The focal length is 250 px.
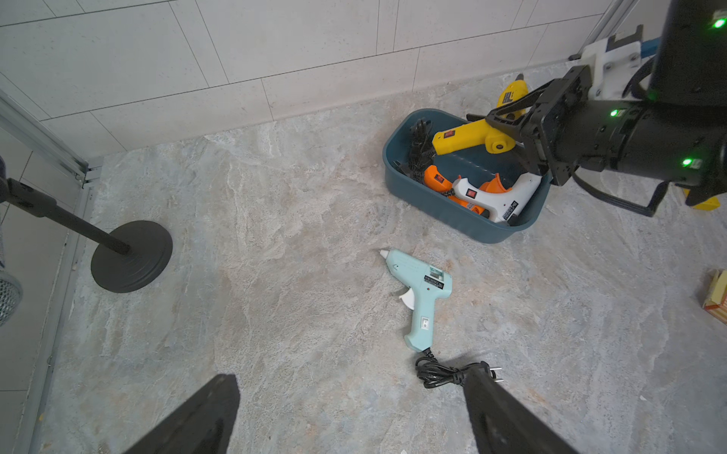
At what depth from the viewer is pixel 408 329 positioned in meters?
0.35

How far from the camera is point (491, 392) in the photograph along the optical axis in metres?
0.08

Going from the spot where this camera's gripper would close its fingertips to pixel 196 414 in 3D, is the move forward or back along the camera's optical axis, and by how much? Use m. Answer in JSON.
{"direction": "back", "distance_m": 0.024}

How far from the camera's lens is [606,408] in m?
0.30

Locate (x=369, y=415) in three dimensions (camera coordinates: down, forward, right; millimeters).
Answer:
(198, 303, 19)

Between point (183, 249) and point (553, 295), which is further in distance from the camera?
point (183, 249)

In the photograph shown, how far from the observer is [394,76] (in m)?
0.55

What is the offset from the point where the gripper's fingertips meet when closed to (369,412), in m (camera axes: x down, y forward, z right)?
(0.146, 0.210, 0.019)

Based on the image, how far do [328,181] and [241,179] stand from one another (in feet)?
0.52

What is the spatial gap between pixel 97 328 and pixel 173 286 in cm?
10.6

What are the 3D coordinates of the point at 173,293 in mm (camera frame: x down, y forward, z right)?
(75, 372, -263)

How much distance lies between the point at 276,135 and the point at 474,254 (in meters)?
0.42

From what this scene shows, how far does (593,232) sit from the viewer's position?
0.41 meters

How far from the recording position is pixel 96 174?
48.4 cm

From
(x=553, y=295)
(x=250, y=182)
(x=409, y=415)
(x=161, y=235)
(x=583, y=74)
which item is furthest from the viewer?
(x=250, y=182)

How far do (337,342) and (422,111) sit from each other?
386 millimetres

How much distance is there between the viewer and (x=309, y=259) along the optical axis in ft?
1.28

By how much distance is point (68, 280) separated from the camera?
0.38 m

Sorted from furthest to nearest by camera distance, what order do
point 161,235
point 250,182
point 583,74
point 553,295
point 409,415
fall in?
point 250,182
point 161,235
point 553,295
point 409,415
point 583,74

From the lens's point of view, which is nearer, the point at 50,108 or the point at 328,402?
the point at 328,402

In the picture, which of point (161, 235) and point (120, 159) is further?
point (120, 159)

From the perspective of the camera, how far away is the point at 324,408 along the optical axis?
1.007 feet

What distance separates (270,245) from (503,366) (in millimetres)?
361

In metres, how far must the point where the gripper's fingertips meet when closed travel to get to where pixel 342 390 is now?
0.25

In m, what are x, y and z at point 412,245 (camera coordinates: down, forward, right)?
(0.012, 0.400, 0.093)

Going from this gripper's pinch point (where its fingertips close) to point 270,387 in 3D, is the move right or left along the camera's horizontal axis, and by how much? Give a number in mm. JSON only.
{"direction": "left", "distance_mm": 103}

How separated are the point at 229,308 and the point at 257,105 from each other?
378mm
